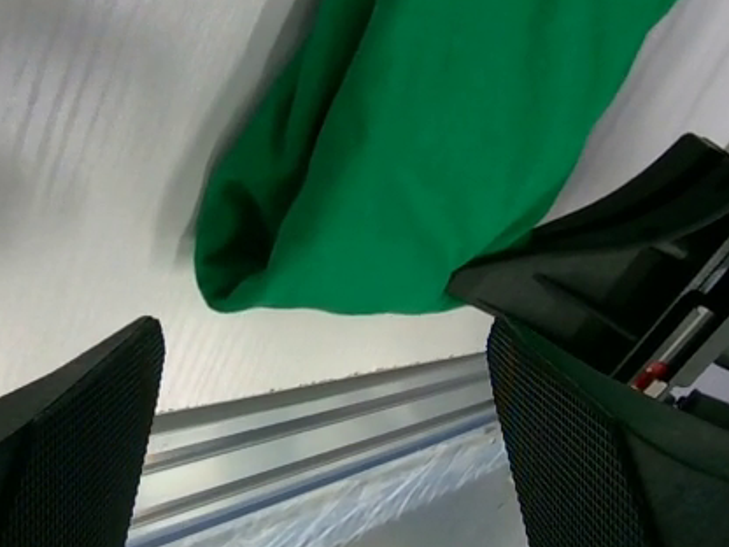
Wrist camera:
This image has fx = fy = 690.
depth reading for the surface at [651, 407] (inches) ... 4
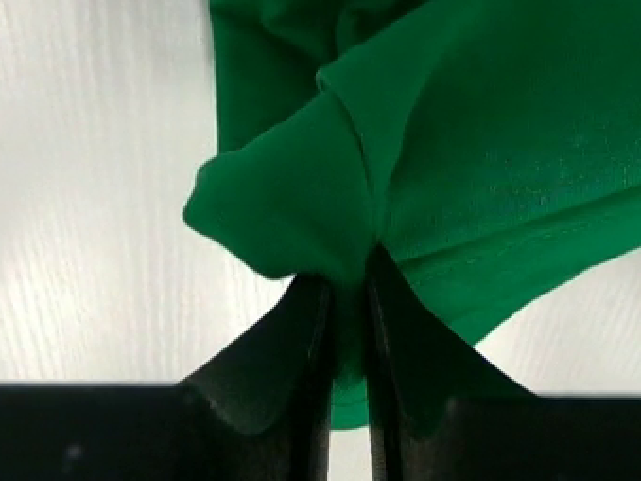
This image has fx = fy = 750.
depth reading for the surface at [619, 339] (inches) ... 14
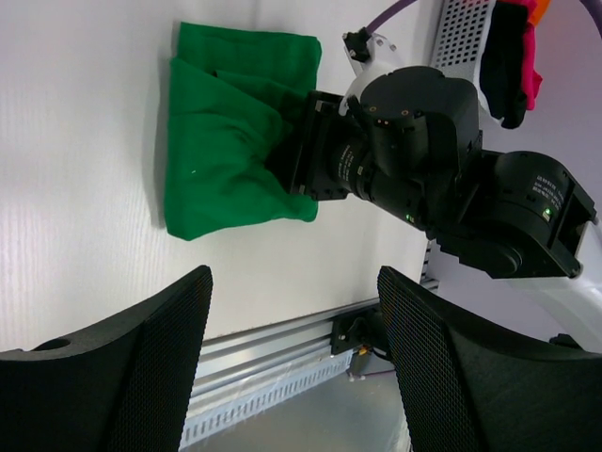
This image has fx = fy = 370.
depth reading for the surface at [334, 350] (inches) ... 25
